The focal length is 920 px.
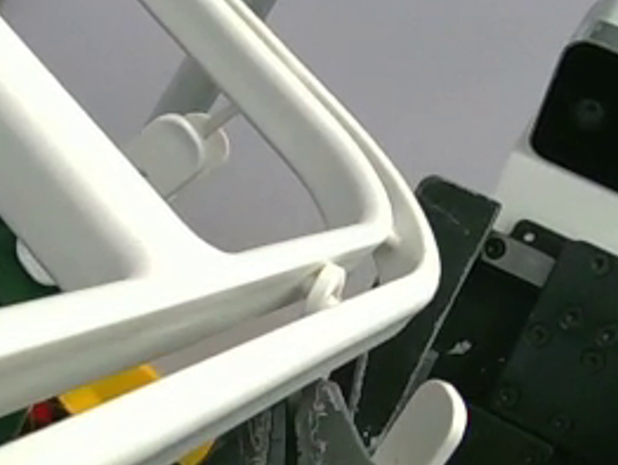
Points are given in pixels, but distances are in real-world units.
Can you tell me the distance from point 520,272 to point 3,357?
16.9cm

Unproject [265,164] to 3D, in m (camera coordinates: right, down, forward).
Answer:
(-0.047, -0.071, 0.978)

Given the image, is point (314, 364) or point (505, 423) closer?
point (314, 364)

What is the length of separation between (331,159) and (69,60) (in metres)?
0.938

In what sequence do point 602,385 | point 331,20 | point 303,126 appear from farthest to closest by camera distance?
point 331,20 → point 602,385 → point 303,126

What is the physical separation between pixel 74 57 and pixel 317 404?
0.995 meters

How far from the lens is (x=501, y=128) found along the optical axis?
89.0 cm

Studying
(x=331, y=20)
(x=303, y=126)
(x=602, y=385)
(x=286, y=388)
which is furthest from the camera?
(x=331, y=20)

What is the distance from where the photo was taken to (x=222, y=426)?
4.44 inches

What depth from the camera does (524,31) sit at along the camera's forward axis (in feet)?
2.868

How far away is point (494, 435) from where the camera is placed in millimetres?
237

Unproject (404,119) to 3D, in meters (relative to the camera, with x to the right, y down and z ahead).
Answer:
(0.094, -0.111, 0.922)

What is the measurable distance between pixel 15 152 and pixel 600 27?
153mm

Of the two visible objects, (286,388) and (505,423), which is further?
(505,423)

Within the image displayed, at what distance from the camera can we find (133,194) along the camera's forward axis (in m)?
0.149

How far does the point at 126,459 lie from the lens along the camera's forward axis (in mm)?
96

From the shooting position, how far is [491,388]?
9.41 inches

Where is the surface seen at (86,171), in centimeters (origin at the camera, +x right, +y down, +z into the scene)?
(-3.6, -1.0, 14.7)

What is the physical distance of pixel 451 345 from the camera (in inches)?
9.47

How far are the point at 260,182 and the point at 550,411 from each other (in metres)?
0.763

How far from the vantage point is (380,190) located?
184 mm
